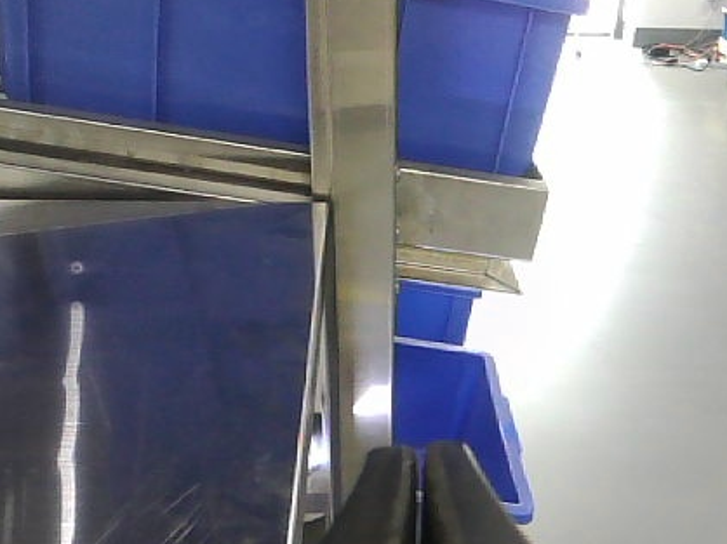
Operator: Looking at this photo, what's the depth of point x=538, y=435, in millimeters? Roughly is fine. Just the number.
Robot: 1707
Operator: Out of point x=437, y=325 and point x=336, y=258, which one is the farther away?
Robot: point x=437, y=325
Operator: Looking at this photo, what's the depth of point x=334, y=407, in millimeters? Roughly is fine. Just the number.
Robot: 742
Operator: From the camera, how far is point x=266, y=384, in millimeters? Roughly is fine. Just the number.
Robot: 436
Operator: camera to point x=146, y=73 distance pls
Measure in millimeters. Roughly is fine. Just the number.
Robot: 730
Operator: I want to know how far point x=449, y=424 is from the camera. Measure in millimeters. Roughly is fine. Just the number.
Robot: 1296
